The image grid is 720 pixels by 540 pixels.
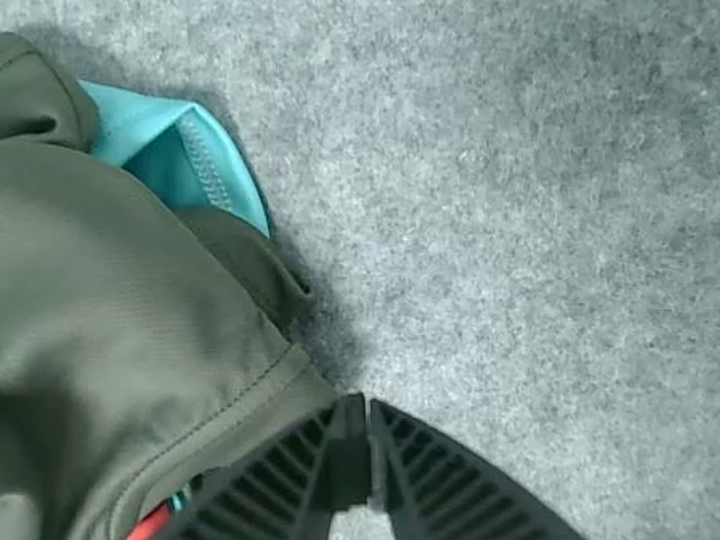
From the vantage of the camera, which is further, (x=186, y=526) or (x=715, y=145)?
(x=715, y=145)

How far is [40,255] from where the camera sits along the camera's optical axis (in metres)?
0.158

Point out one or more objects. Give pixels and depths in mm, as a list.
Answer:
- teal shirt (196, 153): 201 mm
- dark shirt (58, 306): 159 mm

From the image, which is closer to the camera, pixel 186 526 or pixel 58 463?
pixel 186 526

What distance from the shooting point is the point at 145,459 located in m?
0.169

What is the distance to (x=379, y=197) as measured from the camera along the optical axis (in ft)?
0.688

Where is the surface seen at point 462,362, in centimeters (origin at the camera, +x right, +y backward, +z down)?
(3.2, -22.2, 2.9)

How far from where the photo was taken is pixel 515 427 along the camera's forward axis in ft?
0.746

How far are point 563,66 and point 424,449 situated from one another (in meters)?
0.124

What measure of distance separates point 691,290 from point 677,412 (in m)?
0.041

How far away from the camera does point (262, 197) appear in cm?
21.0

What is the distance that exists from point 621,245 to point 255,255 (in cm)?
10.4

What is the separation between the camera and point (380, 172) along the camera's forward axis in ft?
0.681

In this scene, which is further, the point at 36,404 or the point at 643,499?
the point at 643,499

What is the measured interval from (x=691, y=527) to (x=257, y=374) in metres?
0.160

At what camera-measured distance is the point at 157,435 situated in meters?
0.167

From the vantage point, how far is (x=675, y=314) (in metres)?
0.214

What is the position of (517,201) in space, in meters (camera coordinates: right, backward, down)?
(0.045, -0.207, -0.020)
